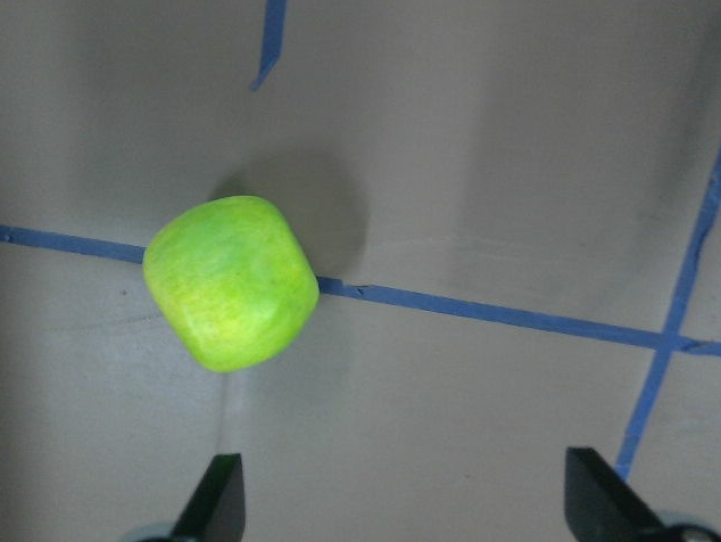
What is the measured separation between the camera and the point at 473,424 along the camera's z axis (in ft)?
1.060

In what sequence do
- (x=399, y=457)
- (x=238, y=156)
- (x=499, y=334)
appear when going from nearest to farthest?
(x=238, y=156), (x=499, y=334), (x=399, y=457)

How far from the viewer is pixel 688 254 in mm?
290

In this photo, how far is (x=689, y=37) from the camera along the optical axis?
10.23 inches

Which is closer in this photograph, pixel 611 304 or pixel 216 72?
pixel 216 72

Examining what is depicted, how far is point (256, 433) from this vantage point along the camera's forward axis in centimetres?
33.0

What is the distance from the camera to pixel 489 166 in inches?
11.04

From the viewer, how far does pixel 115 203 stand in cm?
29.3

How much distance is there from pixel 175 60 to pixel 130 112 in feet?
0.120

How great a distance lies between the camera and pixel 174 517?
1.150 ft

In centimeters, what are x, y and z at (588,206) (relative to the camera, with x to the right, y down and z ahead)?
(12.3, -3.5, 28.4)

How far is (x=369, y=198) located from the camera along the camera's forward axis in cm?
28.7

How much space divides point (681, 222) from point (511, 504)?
0.200 metres

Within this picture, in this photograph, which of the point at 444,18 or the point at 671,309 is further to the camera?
the point at 671,309

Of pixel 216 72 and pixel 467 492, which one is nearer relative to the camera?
pixel 216 72

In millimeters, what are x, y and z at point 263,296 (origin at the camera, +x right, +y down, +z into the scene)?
(-42, 11, 230)

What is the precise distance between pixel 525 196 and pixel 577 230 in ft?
0.113

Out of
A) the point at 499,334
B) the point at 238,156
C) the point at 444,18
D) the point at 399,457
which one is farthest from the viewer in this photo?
the point at 399,457

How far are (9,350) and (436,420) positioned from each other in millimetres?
263

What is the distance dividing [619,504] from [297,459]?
25.0cm

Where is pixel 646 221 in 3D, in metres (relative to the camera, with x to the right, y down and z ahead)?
(0.155, -0.027, 0.285)

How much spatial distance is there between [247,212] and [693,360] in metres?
0.266

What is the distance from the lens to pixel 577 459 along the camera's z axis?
0.136 metres
